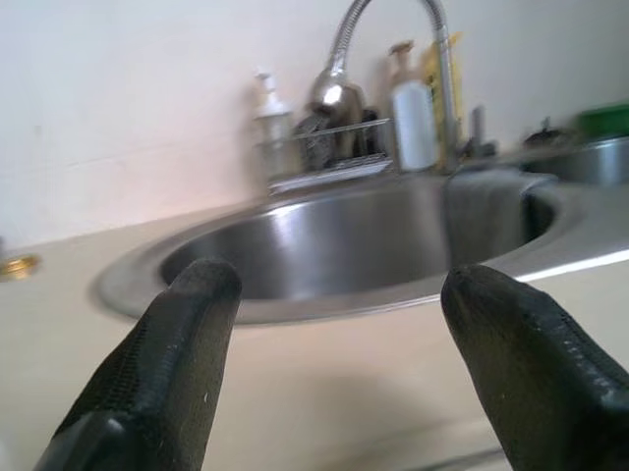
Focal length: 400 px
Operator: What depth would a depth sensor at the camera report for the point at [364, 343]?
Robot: 16.1 cm
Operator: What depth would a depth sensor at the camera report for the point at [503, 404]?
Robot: 7.7 cm
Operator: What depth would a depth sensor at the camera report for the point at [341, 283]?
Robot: 57.6 cm
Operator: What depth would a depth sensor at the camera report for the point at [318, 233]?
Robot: 56.2 cm
